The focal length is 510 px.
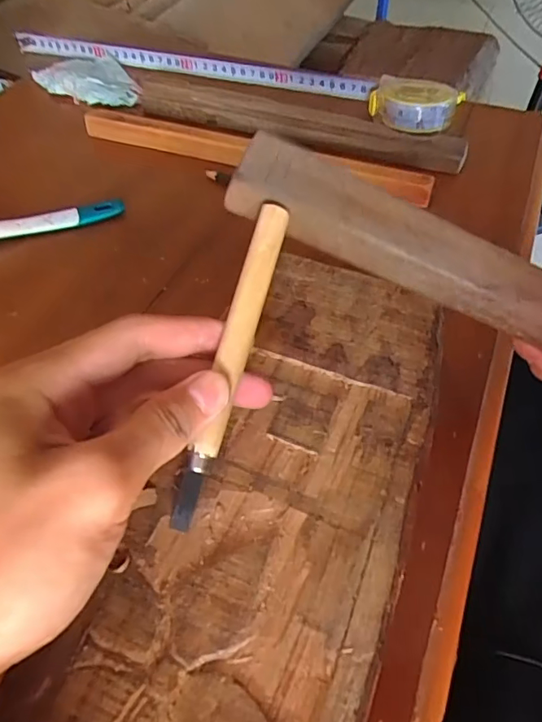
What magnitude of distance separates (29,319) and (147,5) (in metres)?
1.296

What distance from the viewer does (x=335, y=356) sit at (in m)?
0.240

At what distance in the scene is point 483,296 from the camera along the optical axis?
20.9 cm

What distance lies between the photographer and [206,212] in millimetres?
378

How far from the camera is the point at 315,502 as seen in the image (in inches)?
7.66

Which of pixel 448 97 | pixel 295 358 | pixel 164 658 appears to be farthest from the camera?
pixel 448 97

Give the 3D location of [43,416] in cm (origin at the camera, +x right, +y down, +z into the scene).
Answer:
(-6.8, 1.7, 15.4)

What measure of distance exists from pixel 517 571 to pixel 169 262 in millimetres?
304

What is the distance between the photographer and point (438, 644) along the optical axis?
0.204 metres

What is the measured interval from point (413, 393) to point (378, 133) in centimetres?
27.5

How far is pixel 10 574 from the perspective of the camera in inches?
4.74

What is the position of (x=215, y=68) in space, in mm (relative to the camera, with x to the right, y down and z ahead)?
(-56, -294, 516)

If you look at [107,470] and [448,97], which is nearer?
[107,470]

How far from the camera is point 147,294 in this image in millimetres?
325

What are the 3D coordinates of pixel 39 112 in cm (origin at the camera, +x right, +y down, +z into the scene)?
(-22.2, -23.8, 49.2)

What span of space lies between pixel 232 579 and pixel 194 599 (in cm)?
1.4

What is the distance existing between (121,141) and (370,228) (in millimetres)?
322

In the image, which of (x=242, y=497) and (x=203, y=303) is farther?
(x=203, y=303)

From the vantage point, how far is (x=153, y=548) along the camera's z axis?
183 millimetres

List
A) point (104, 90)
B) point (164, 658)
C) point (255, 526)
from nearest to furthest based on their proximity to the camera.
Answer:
point (164, 658) → point (255, 526) → point (104, 90)

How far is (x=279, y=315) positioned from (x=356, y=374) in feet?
0.167

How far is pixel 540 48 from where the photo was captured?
1503mm

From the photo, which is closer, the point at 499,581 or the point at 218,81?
the point at 499,581
